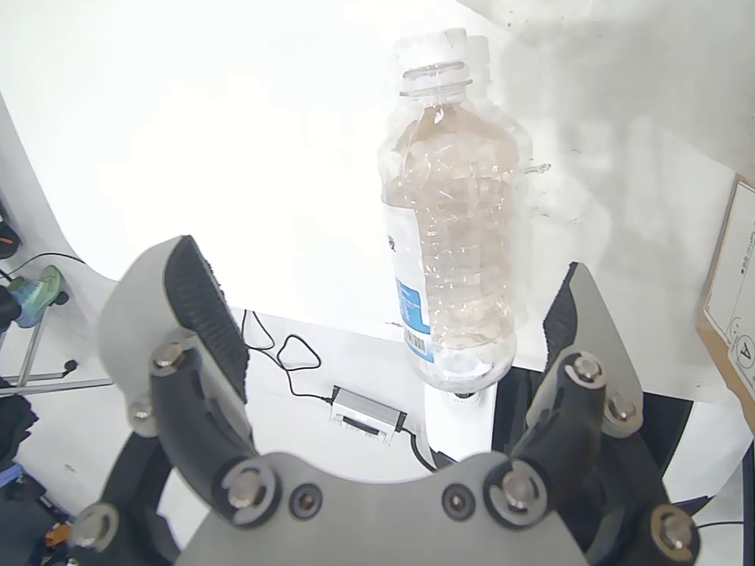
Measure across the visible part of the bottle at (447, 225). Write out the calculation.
True span ≈ 18.8 cm
Edge pixels: (443, 389), (453, 29)
Span in the image = √((453 − 443)² + (389 − 29)²) = 360 px
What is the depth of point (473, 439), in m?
0.709
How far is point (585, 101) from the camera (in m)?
0.172
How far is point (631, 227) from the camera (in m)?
0.194
